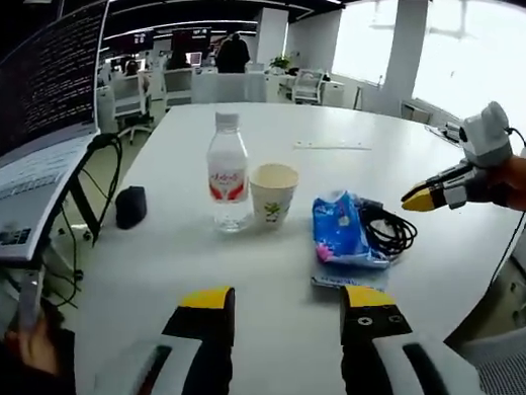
Question: For someone standing across from the camera and looking straight back at it, is the black mouse to the right or left of the paper cup?
Answer: right

Question: To stop the blue packet @ (338,232) from being pushed sideways into the black mouse, which side of the blue packet @ (338,232) should a stopper go on, left or right, as the camera sees it?
Answer: left

